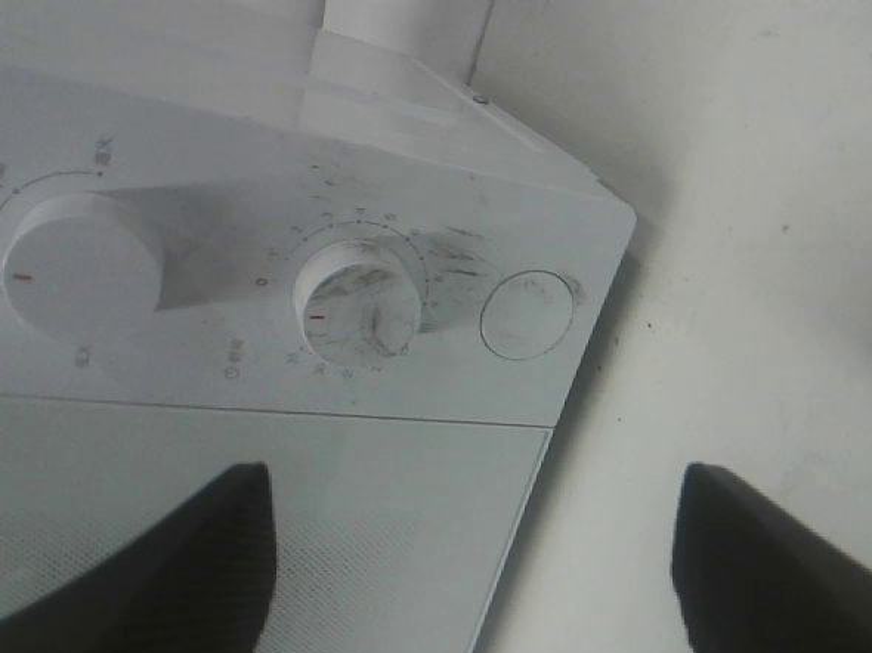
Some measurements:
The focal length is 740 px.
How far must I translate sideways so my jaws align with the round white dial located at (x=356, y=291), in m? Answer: left by 0.032
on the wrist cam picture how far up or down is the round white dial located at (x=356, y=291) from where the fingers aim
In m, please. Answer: up by 0.005
